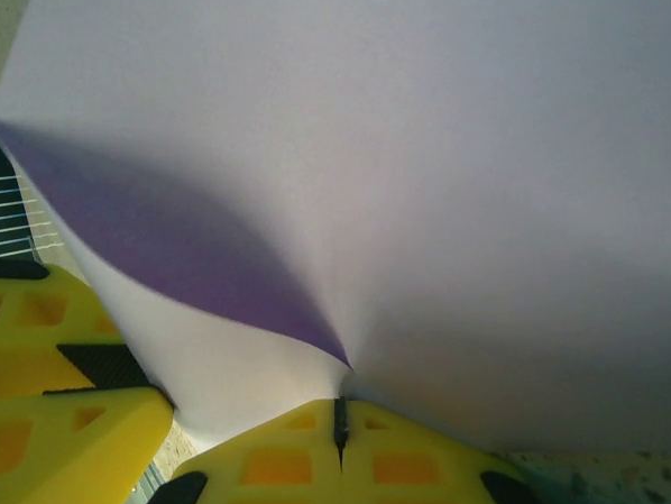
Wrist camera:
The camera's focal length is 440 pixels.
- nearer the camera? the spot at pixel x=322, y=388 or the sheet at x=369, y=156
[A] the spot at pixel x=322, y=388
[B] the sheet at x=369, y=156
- [B]
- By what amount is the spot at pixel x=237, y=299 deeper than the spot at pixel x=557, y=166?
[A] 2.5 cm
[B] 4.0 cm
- [B]
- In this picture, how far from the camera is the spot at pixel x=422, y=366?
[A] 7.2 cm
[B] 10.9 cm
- [A]
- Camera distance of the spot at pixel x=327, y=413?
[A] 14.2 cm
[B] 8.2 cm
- [B]
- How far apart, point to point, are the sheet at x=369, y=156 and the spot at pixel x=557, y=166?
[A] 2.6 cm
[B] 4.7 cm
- [A]
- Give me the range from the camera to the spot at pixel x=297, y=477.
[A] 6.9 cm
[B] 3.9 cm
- [A]
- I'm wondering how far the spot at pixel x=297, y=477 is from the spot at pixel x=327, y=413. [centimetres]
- 1.5 cm.
